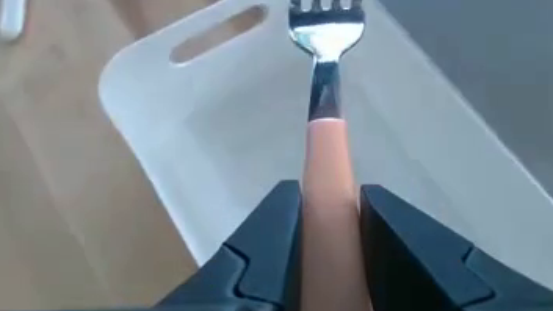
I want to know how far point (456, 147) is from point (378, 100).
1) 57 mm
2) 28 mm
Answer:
1
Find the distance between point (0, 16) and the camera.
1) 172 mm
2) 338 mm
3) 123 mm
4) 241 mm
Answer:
2
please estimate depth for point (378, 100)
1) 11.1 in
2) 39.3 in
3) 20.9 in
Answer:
1
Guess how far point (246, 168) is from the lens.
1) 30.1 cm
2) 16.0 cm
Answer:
1
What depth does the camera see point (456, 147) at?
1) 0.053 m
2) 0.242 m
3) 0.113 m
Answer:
2
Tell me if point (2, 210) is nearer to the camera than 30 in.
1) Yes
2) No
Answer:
1
